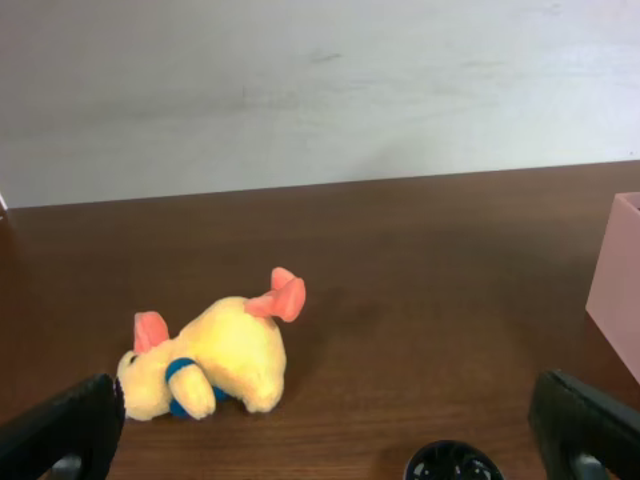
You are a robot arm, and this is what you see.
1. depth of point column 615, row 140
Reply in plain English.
Looking through the camera, point column 615, row 140 is about 56.9 centimetres away.
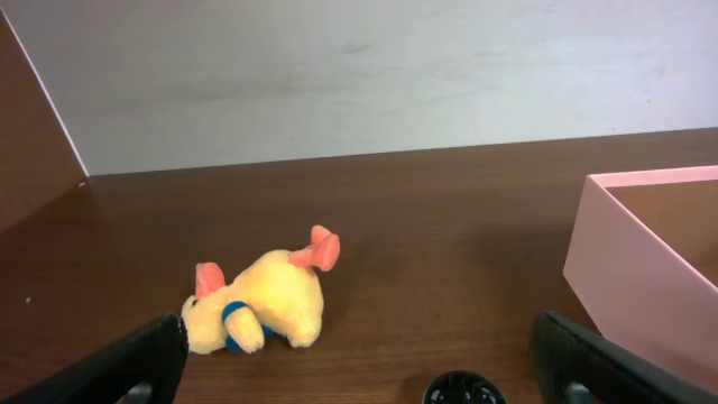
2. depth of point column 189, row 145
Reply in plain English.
Looking through the camera, point column 189, row 145 is about 62.7 centimetres away.
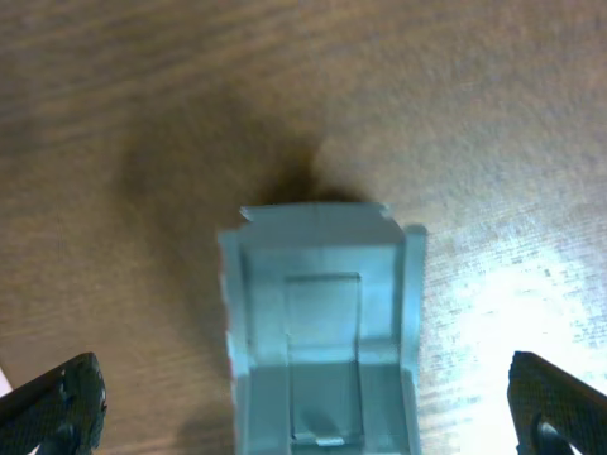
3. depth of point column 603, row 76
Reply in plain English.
Looking through the camera, point column 603, row 76 is about 14.5 centimetres away.
